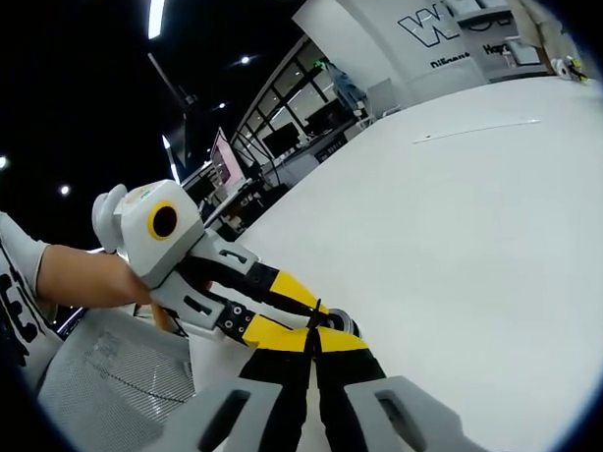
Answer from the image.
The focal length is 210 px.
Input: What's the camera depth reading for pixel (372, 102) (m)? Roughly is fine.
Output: The depth is 1.9 meters.
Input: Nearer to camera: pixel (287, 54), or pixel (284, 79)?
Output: Pixel (287, 54), it seems.
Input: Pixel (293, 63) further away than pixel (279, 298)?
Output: yes
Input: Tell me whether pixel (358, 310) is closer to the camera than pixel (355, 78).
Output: yes
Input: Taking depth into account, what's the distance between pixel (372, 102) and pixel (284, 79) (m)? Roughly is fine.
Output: ~2.2 meters
